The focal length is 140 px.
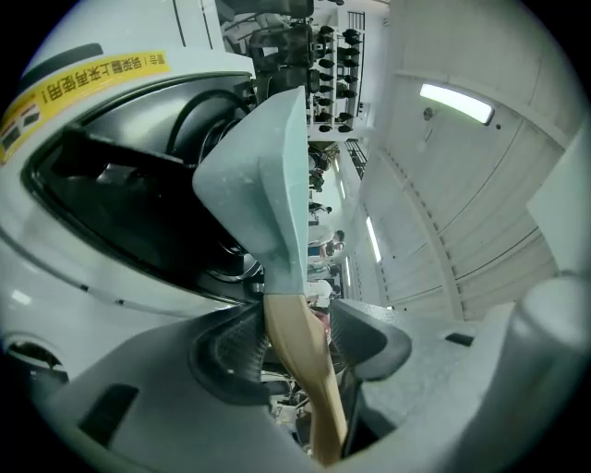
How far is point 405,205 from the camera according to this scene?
7.619 feet

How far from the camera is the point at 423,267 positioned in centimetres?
190.6

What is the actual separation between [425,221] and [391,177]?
1443 millimetres

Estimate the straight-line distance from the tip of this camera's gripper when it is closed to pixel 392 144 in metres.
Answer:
3.828

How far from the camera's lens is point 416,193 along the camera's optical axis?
198.2cm

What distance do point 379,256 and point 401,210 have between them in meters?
1.259

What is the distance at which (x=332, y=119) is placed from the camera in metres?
2.087

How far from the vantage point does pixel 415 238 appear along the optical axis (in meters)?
2.122

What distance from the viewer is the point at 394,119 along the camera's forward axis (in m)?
2.113

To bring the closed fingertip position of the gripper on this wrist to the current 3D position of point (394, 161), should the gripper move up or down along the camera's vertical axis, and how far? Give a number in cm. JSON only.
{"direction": "up", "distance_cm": 169.3}

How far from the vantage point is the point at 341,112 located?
6.528 ft

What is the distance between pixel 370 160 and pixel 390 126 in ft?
3.360

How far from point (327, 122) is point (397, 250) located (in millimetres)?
3017

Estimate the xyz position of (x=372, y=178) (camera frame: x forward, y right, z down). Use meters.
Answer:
(3.666, 2.256, -1.661)

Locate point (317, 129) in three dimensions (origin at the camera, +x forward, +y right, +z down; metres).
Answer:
(2.357, 0.416, -2.072)

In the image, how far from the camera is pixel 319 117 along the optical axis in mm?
2106

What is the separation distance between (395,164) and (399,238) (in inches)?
64.06

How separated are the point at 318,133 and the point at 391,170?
1728mm

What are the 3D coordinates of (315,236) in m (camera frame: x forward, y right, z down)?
(2.833, 0.395, 0.039)

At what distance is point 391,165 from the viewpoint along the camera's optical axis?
2544 millimetres

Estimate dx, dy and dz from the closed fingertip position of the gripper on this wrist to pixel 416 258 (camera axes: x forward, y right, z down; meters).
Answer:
(1.970, 2.207, 0.373)
